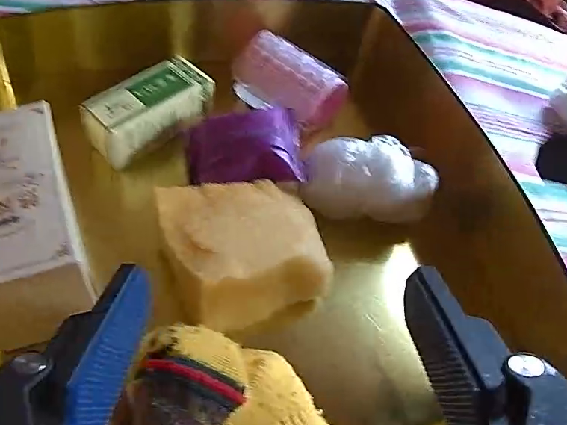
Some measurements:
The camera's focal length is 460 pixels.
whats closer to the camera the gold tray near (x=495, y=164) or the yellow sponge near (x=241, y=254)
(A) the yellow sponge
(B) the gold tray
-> A
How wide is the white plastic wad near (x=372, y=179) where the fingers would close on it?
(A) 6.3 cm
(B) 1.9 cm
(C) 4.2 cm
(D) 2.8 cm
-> C
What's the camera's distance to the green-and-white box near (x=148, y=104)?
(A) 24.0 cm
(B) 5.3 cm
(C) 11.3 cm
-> A
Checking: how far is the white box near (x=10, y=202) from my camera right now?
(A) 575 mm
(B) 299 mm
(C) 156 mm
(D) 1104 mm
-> C
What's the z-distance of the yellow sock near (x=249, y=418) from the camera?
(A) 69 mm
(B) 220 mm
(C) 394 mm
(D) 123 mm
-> D
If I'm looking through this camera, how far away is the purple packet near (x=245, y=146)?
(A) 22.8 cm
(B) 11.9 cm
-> A
